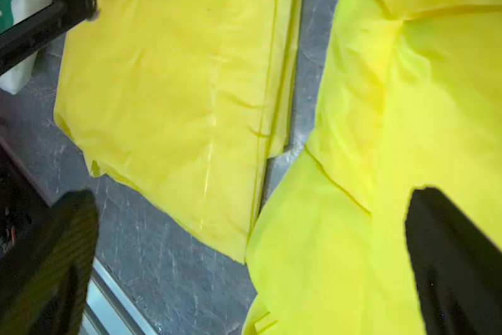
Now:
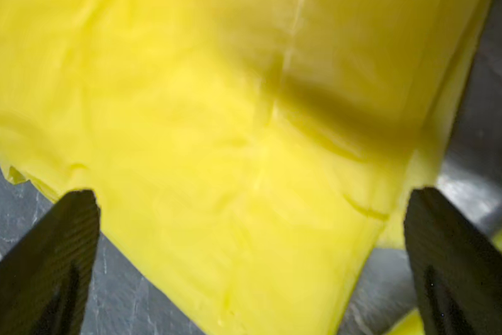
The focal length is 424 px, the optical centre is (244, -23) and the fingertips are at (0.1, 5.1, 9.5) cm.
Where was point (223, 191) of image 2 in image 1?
[198, 144]
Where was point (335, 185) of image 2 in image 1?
[245, 125]
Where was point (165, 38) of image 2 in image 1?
[170, 64]
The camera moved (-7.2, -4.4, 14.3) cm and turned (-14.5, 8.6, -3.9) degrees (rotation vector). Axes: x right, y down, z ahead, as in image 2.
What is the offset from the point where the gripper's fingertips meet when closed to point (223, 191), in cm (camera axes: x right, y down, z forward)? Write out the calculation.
Match in image 1: (198, 144)
Lens distortion: small
Corrected for the turn = (198, 144) rotated by (14.5, -8.6, 3.9) degrees = (129, 26)
Shift in y = 26 - 191 = -165 px
Pixels from centre = 26 - (-23) = 49 px
Depth = (focal length × move down - pixels from centre × move ahead) / shift = (424 × (-4.4) - 49 × 14.3) / (-165) = (-1865.6 - 700.7) / (-165) = -2566.3 / (-165) = 15.6 cm
Right of the camera ≈ -0.8 cm
Down from the camera ≈ 7.4 cm
Offset = (right, down, depth) - fingertips = (-0.8, 7.4, 15.6) - (0.1, 5.1, 9.5) = (-0.9, 2.3, 6.1) cm
Would the fingertips close on that exact spot? no
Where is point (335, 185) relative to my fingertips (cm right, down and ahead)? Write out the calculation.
Match in image 1: (245, 125)
Lens distortion: small
Corrected for the turn = (245, 125) rotated by (14.5, -8.6, 3.9) degrees = (176, 11)
Shift in y = 11 - 185 = -174 px
Pixels from centre = 11 - (-23) = 34 px
Depth = (focal length × move down - pixels from centre × move ahead) / shift = (424 × (-4.4) - 34 × 14.3) / (-174) = (-1865.6 - 486.2) / (-174) = -2351.8 / (-174) = 13.5 cm
Right of the camera ≈ 2.9 cm
Down from the camera ≈ 6.2 cm
Offset = (right, down, depth) - fingertips = (2.9, 6.2, 13.5) - (0.1, 5.1, 9.5) = (2.8, 1.1, 4.0) cm
Would the fingertips close on that exact spot? no
